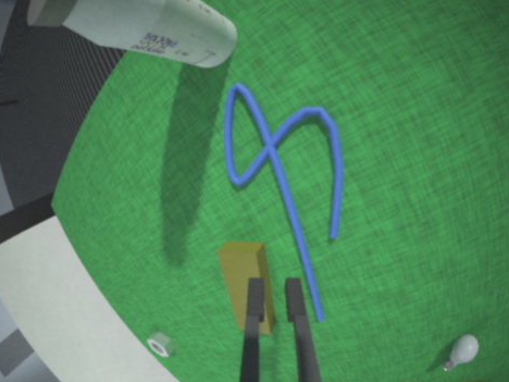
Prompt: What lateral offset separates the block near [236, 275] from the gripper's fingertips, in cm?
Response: Left by 2.5 cm.

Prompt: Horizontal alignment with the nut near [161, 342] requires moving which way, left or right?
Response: Left.

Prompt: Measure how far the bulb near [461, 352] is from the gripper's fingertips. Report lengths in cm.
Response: ~20.5 cm.

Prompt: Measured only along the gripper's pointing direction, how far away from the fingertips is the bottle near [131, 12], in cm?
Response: ~2.8 cm.

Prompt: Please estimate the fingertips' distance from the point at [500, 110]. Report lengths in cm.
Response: ~19.0 cm.

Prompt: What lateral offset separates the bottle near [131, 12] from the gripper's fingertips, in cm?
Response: Left by 6.0 cm.

